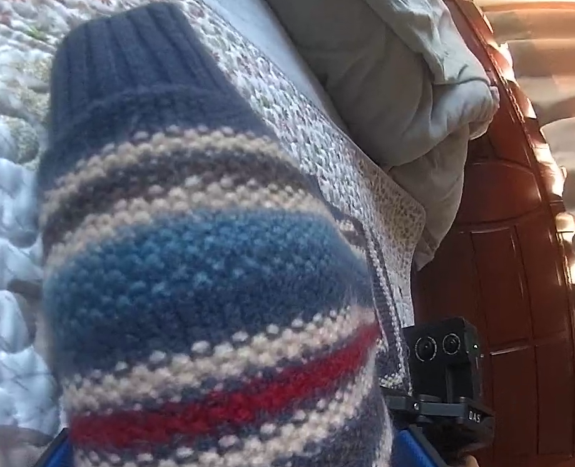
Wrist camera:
**Question:** Find the depth of the spot at (77, 60). Measure in centimeters. A rough figure will do. Return JSON.
**Answer:** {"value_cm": 10}

**Question:** The spot at (389, 314) is how far from the camera (centimeters)? A rough figure will do. Return JSON.
**Answer:** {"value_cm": 26}

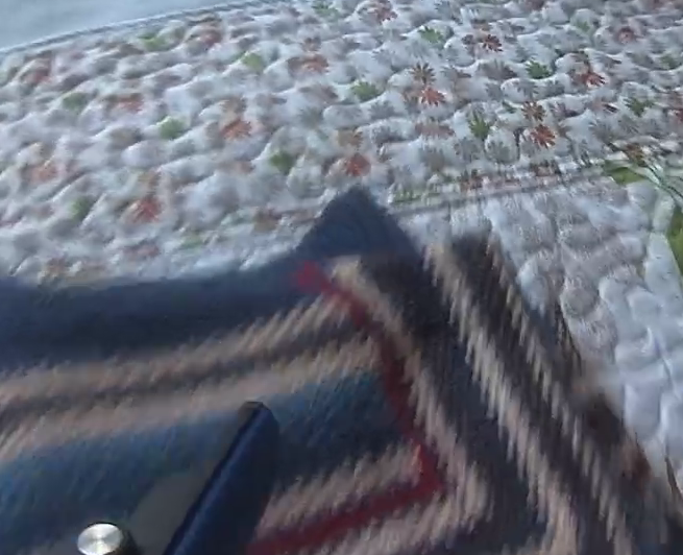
**Question:** Find the depth of the floral quilt at (594, 88). Measure in centimeters. A rough figure will do. Return JSON.
**Answer:** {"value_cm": 34}

**Question:** The spot at (180, 373) is how far from the camera (centimeters)? A rough figure will do. Return JSON.
**Answer:** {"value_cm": 25}

